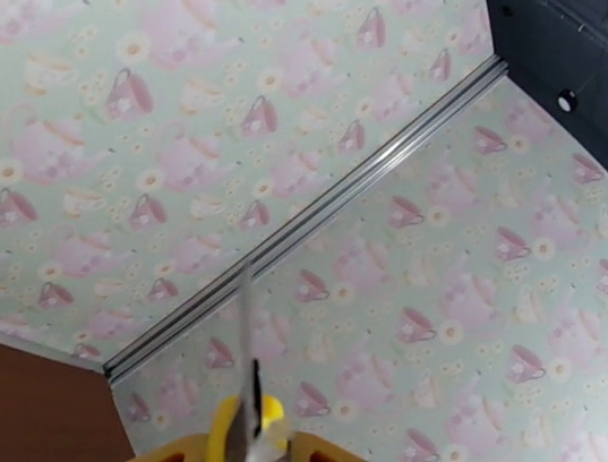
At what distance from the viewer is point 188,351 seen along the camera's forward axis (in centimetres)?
83.4

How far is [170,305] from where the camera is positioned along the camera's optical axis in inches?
32.38

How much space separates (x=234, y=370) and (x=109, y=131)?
1.526 feet

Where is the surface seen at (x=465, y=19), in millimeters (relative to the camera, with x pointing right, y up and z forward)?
(289, 356, 728)

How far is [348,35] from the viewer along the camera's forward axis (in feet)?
2.01

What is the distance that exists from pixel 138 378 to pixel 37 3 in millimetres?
699

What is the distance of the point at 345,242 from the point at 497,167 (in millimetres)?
303

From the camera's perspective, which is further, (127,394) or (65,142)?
(127,394)

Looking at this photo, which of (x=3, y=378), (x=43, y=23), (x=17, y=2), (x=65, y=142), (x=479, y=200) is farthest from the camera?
(x=479, y=200)

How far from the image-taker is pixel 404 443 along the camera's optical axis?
654 millimetres

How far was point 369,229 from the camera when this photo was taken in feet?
2.69

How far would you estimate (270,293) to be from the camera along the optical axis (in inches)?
32.73

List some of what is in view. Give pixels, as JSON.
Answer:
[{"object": "thin blade", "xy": [247, 352]}]

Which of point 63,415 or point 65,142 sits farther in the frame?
point 63,415

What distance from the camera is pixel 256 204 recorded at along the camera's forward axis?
75.8 centimetres

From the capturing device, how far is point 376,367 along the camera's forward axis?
72.0 centimetres

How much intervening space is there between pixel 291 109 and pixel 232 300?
14.55 inches

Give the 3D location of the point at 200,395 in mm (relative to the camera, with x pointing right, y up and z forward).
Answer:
(-176, -291, 794)
